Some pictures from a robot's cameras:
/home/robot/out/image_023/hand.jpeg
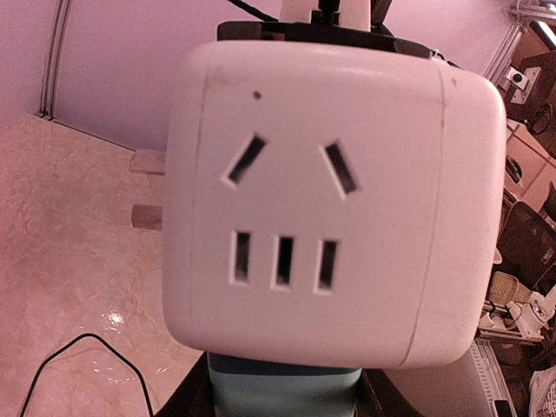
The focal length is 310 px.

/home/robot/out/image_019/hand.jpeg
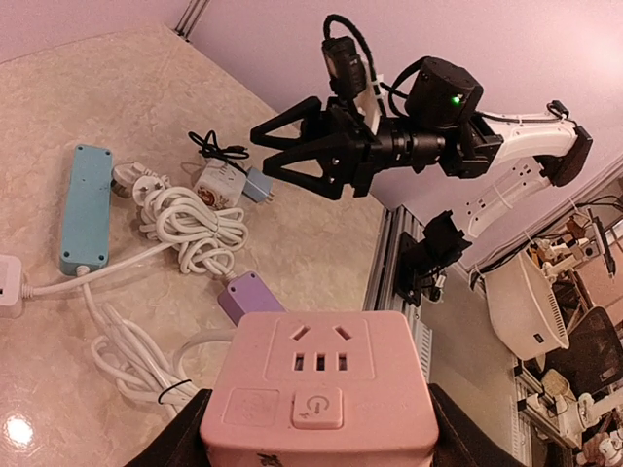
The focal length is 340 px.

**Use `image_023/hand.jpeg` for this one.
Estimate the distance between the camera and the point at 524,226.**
54.7 inches

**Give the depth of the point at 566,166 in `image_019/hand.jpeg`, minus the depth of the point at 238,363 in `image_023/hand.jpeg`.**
14.6 inches

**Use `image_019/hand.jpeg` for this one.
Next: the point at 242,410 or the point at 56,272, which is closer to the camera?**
the point at 242,410

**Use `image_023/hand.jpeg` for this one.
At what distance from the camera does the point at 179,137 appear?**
1.9 inches

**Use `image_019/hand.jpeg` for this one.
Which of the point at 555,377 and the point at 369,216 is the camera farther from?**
the point at 555,377

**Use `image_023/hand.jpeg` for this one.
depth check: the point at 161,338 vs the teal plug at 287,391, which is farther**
the point at 161,338

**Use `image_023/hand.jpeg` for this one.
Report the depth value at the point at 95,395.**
10.3 inches

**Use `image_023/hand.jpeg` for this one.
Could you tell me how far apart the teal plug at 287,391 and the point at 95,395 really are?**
13.0 inches

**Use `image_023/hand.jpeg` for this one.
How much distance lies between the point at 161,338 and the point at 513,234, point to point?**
73.5 inches

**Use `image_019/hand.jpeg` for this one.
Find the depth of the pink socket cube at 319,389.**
3.2 inches

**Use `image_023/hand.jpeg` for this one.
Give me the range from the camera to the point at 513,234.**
56.3 inches

